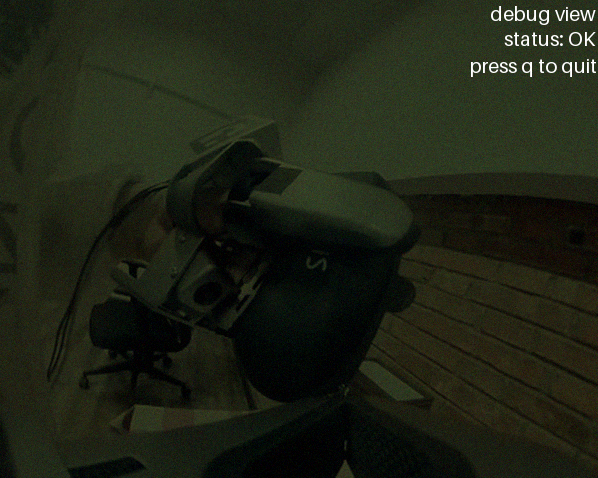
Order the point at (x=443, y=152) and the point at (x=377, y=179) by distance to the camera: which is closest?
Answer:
The point at (x=377, y=179)
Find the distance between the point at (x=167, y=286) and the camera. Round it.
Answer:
0.12m
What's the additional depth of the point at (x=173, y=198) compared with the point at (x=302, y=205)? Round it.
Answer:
0.03m
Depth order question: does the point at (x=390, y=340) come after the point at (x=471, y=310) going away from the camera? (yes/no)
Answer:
Yes
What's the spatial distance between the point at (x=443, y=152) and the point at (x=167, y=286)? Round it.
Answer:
0.62m
